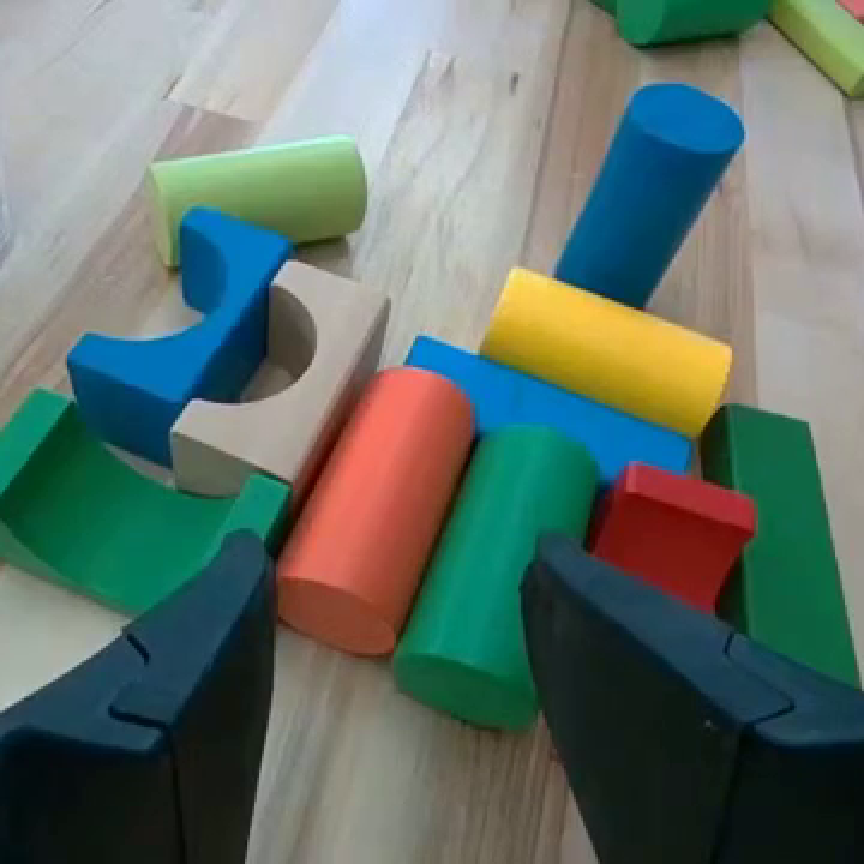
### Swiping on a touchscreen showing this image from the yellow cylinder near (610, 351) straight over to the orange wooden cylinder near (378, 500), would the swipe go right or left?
left

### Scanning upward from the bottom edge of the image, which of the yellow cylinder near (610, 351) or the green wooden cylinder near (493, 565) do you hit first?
the green wooden cylinder

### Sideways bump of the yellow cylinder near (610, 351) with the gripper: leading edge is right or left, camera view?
right

